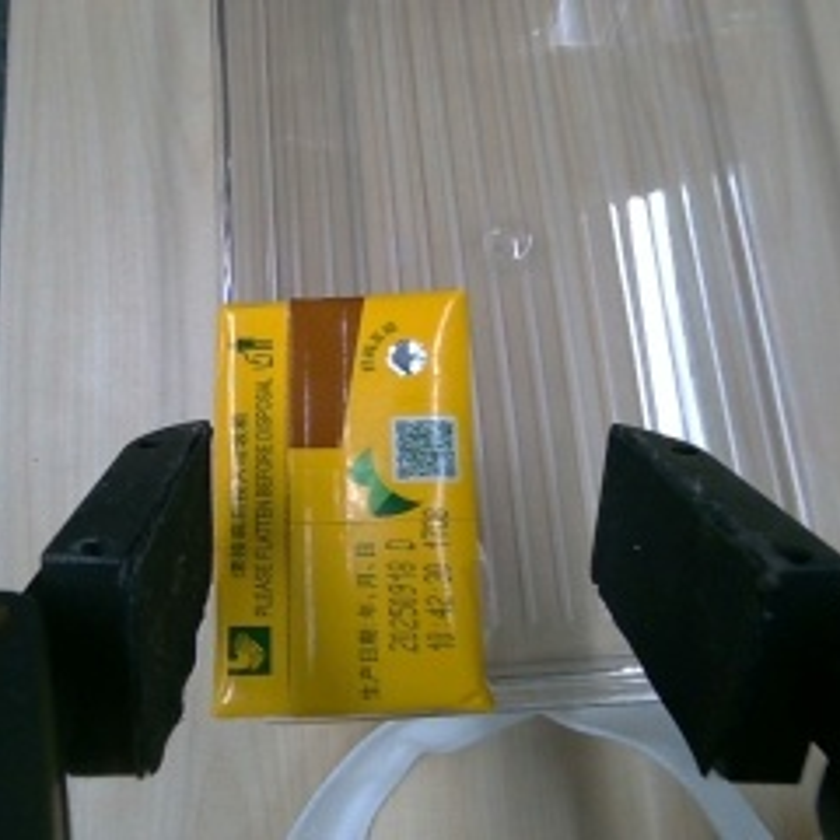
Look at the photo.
**Question:** What's the grasp width for the yellow carton? Roughly is fine.
**Answer:** 37 mm.

**Question:** What would a ruler say the yellow carton is, lengthwise? Roughly is fine.
**Answer:** 61 mm.

